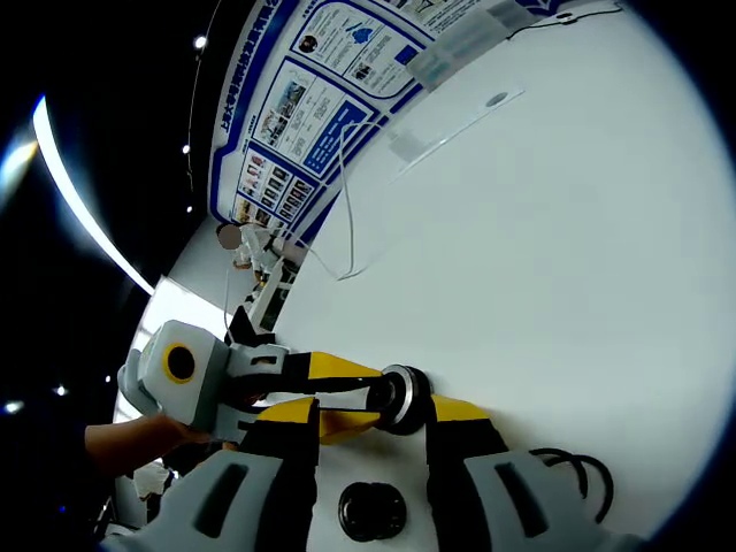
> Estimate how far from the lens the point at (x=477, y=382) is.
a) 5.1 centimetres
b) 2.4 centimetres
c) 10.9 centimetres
c)
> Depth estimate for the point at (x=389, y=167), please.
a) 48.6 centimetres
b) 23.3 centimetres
a)
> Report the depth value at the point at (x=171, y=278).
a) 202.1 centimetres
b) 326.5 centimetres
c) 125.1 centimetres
b)
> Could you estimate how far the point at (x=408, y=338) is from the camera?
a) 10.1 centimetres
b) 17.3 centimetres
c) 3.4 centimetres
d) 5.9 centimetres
b)
